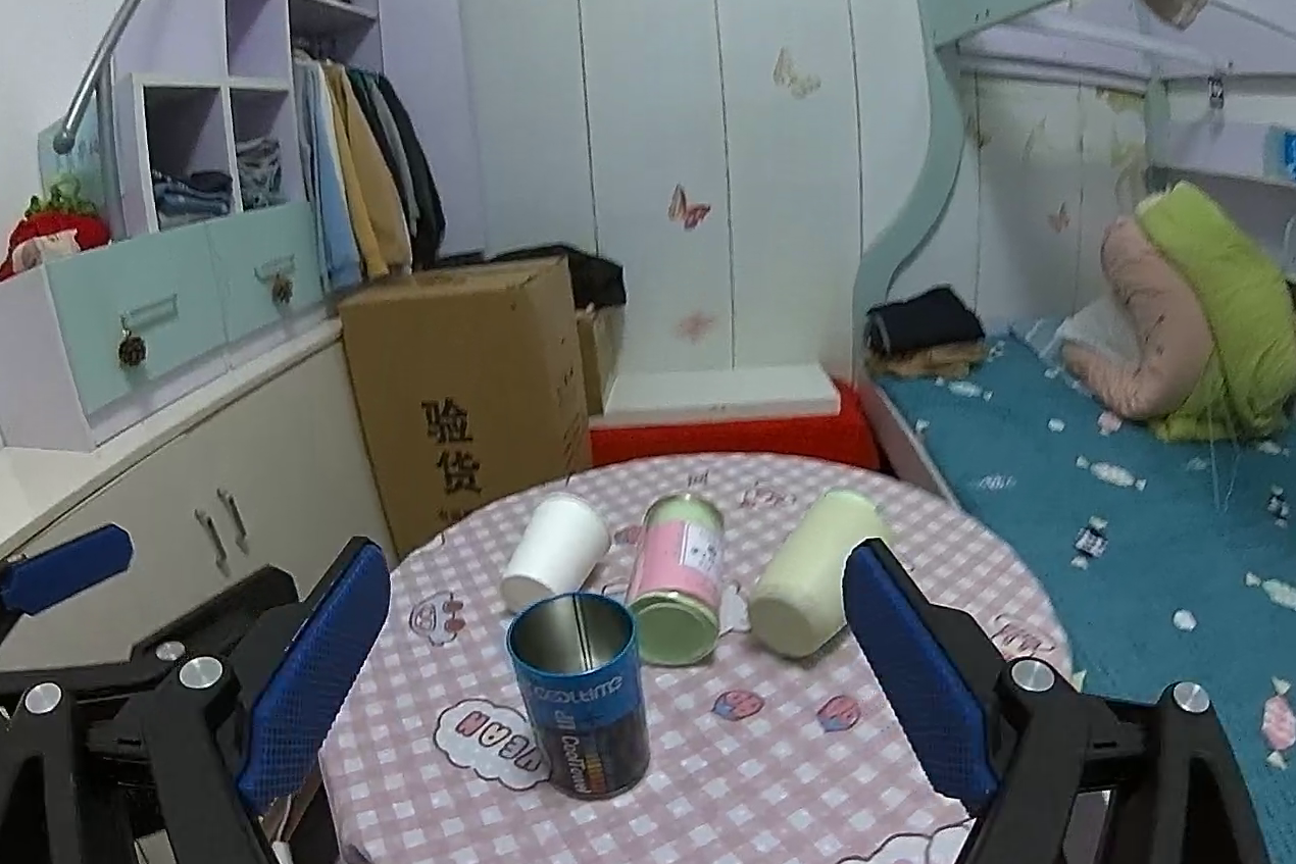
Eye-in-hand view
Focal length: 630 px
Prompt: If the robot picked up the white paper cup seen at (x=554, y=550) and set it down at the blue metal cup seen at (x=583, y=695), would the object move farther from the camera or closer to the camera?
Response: Closer.

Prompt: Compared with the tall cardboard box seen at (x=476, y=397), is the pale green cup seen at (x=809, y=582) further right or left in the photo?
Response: Right.

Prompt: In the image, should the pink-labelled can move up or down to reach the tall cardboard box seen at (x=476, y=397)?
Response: Up.

